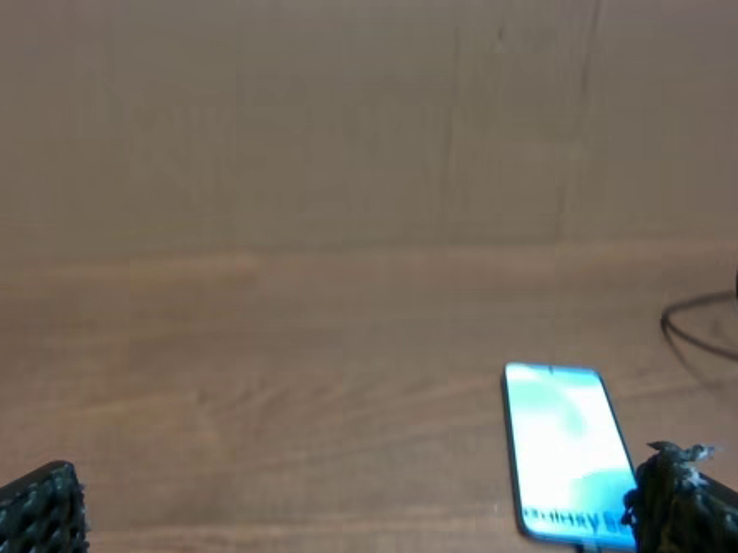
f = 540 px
Prompt: 190 mm: is the phone wider than that? Answer yes or no.
Response: No.

